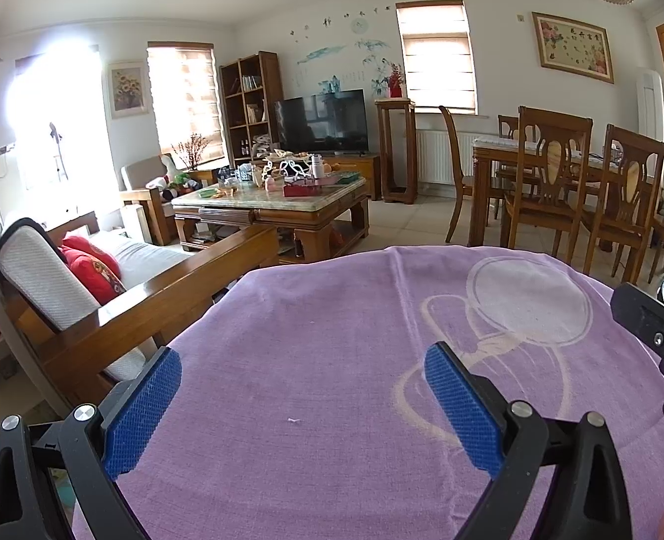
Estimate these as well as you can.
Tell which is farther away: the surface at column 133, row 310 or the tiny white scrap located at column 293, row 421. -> surface at column 133, row 310
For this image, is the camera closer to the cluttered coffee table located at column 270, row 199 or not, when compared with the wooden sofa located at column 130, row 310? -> Nope
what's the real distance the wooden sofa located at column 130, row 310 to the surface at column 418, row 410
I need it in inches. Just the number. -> 27.0
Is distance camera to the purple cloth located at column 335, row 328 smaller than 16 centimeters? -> Nope
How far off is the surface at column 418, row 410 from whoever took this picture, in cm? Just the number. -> 19.4
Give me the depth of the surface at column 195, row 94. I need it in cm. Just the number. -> 327.7
